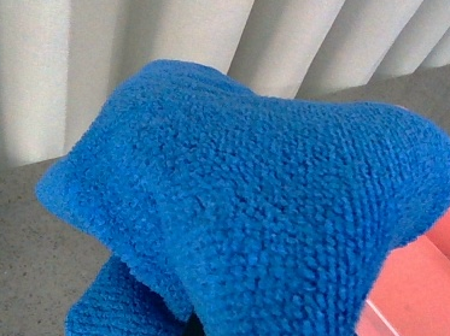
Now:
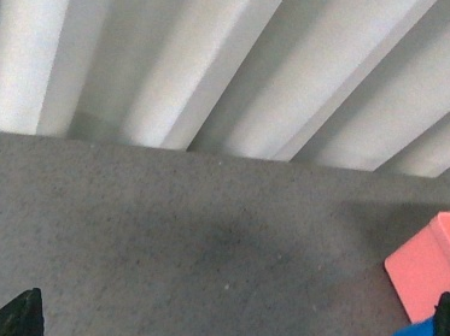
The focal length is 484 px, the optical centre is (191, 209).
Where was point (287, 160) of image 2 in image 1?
hidden
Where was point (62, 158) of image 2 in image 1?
out of view
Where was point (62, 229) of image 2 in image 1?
out of view
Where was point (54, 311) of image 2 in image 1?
out of view
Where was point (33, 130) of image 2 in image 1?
out of view
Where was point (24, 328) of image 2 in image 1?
on the gripper
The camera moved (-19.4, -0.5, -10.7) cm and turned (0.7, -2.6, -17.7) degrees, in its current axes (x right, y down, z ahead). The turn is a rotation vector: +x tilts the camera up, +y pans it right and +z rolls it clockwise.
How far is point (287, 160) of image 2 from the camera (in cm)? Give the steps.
Same point in image 1: hidden, so can't triangulate
Depth ~ 68.5 cm
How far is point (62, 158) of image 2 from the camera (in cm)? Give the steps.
Same point in image 1: out of view, so can't triangulate
Depth ~ 51.4 cm
